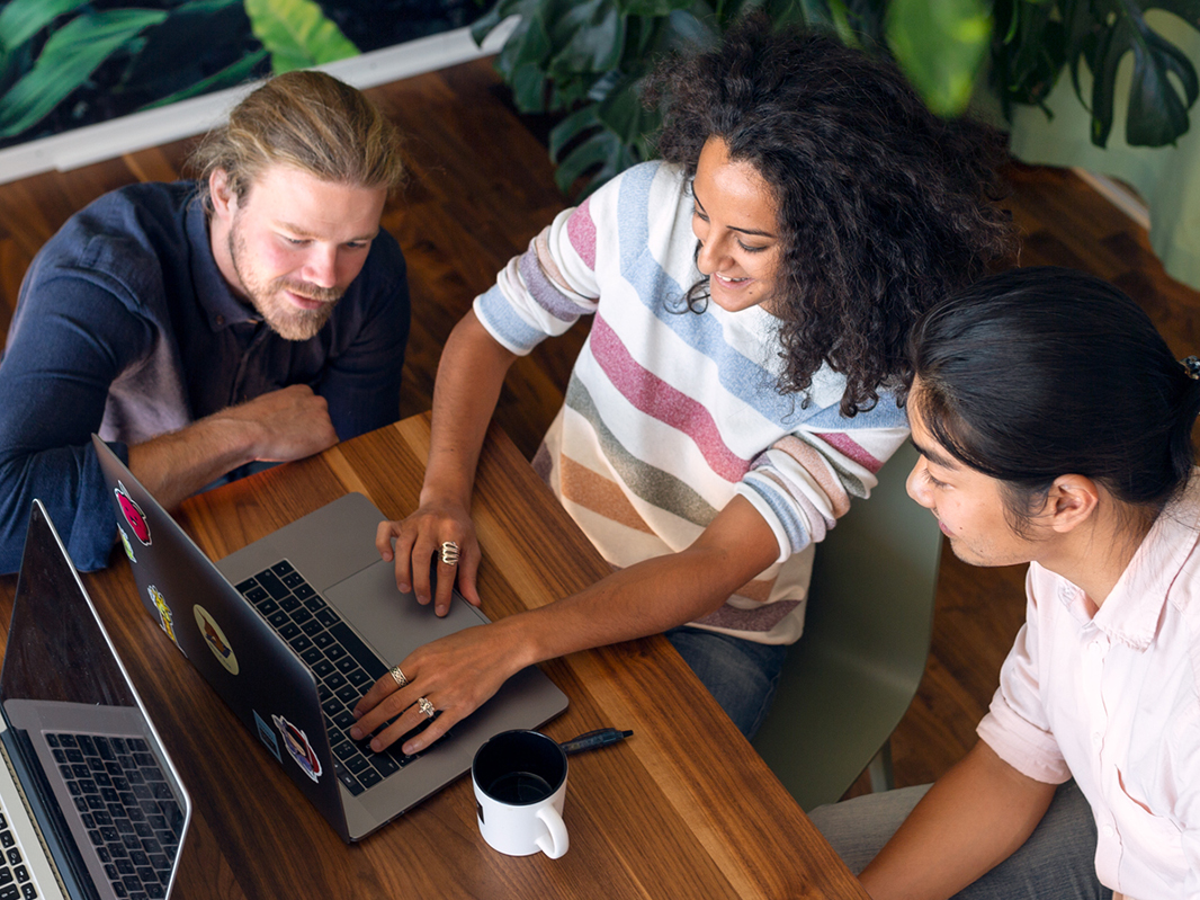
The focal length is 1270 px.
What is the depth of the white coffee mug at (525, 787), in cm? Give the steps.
Edge pixels: (519, 729), (519, 855)
Actual span parallel to the image plane ≈ 10.5 cm
Span in pixels = 855 - 729 = 126 px
Distance = focal length * actual span / span in pixels = 1270 * 10.5 / 126 = 105.8 cm
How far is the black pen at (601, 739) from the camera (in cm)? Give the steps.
Edge pixels: (560, 748), (632, 732)
Actual span parallel to the image plane ≈ 6.8 cm
Span in pixels = sqrt((632 - 560)^2 + (748 - 732)^2) = 74 px
Distance = focal length * actual span / span in pixels = 1270 * 6.8 / 74 = 116.7 cm
